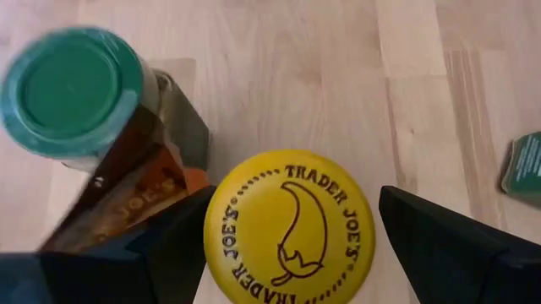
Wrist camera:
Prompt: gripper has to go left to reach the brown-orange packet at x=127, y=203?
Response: yes

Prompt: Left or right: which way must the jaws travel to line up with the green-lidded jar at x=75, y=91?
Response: left

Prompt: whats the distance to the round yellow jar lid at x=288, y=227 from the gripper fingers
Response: 3.7 cm

